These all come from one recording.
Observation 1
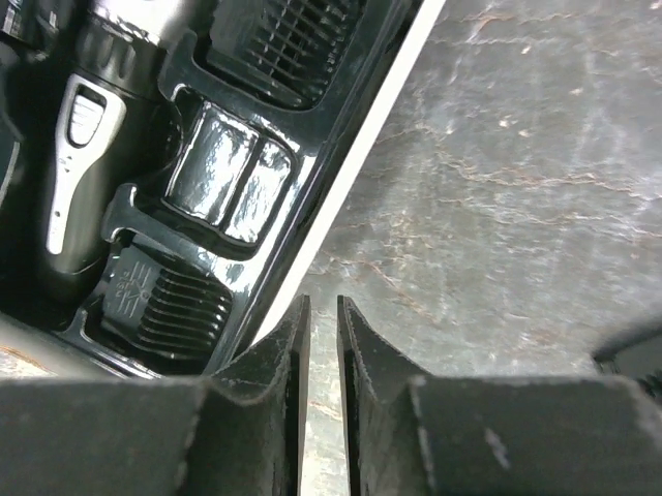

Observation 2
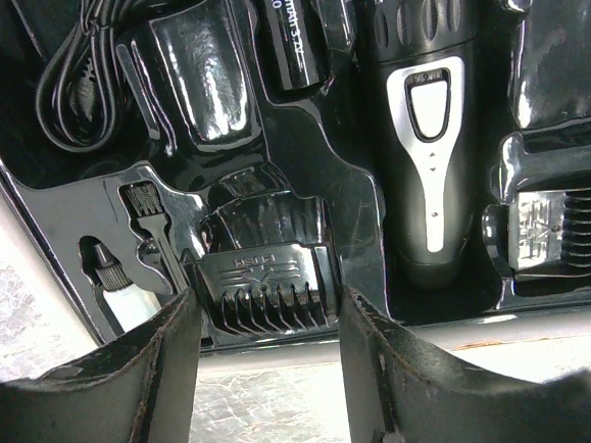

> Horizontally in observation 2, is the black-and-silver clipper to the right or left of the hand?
Right.
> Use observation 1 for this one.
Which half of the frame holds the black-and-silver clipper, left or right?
Left.
